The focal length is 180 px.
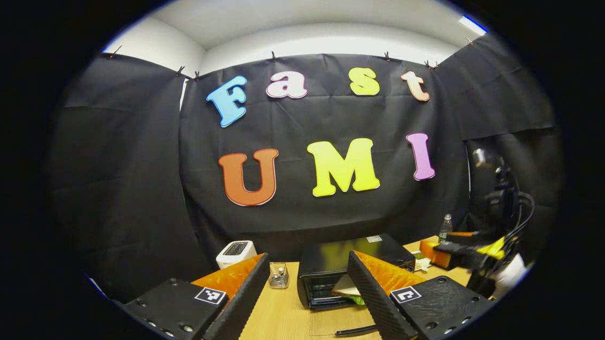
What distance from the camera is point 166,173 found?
1.955 feet

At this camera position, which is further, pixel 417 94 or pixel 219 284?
pixel 417 94

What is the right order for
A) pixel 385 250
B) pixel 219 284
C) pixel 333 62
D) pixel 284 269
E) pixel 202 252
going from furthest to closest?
pixel 333 62
pixel 202 252
pixel 284 269
pixel 385 250
pixel 219 284

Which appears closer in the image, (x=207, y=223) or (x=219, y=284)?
(x=219, y=284)

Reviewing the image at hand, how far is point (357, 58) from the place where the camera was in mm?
784

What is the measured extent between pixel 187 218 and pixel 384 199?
93.0 centimetres

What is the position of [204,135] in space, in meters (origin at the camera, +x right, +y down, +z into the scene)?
(-0.498, -0.208, 0.754)

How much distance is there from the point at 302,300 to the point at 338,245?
0.751 feet

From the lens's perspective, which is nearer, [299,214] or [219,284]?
[219,284]

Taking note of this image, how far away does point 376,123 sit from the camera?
2.523 feet

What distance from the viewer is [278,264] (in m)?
0.574

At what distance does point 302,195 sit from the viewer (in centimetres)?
71.9

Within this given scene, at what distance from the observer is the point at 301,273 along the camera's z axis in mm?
336

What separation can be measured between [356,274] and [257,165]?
2.289ft

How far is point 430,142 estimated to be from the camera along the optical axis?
711mm

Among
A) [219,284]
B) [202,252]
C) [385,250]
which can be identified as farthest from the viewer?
[202,252]

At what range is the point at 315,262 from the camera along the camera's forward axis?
0.387 metres

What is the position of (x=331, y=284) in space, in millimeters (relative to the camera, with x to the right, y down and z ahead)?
(85, 400, 413)

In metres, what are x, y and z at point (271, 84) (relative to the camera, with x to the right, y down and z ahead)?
(-0.170, -0.520, 0.796)

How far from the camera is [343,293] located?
0.329 meters

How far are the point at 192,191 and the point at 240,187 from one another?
0.258m

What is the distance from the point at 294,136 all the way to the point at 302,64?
518 mm

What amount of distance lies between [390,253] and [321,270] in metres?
0.189
